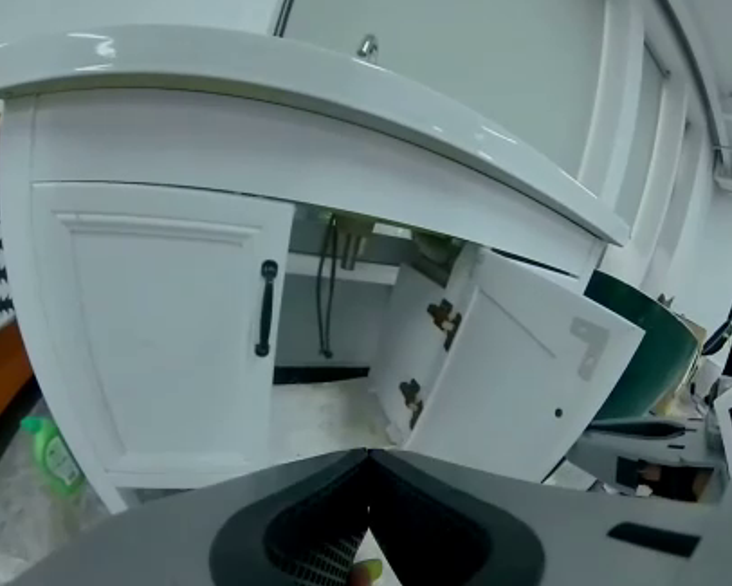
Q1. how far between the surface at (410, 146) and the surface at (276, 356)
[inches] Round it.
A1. ~30 in

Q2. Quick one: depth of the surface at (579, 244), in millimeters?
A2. ~473 mm

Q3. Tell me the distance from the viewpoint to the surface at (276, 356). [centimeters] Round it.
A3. ~87 cm

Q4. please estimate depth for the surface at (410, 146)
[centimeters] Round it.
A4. ~29 cm

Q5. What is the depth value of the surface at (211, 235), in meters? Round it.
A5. ~0.26 m

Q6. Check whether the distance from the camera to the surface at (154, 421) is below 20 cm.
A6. no

